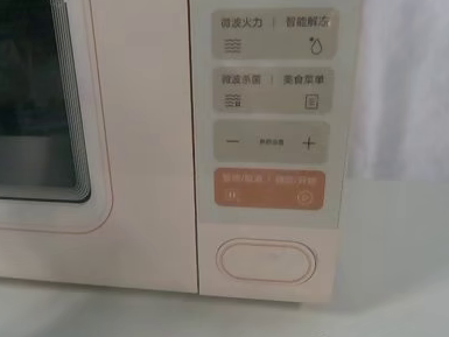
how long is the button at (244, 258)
It's 5.6 cm long.
